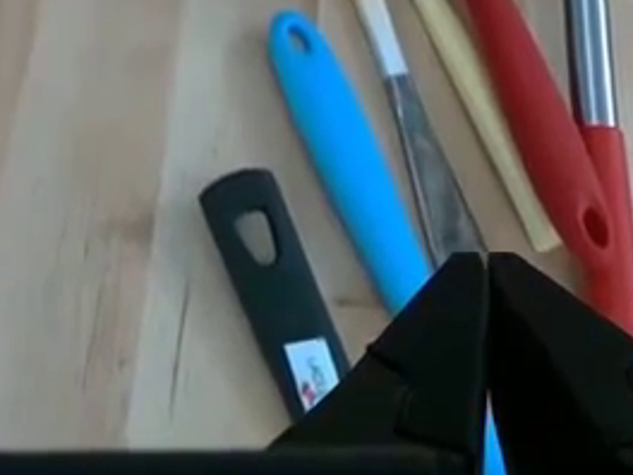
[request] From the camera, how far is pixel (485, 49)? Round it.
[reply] 27 centimetres
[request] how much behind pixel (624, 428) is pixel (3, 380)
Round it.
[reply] 16 centimetres
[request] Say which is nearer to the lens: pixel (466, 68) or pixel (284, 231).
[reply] pixel (284, 231)
